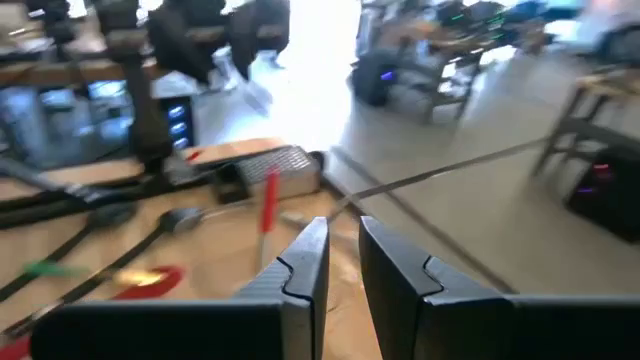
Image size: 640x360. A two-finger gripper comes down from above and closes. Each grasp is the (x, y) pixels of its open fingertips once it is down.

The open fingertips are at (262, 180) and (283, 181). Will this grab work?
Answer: No

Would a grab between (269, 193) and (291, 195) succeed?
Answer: No

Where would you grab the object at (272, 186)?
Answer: [[257, 210], [279, 212]]

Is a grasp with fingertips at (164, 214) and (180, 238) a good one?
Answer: Yes

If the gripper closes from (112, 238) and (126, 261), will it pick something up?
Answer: No

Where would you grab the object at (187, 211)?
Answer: [[151, 221], [183, 237]]

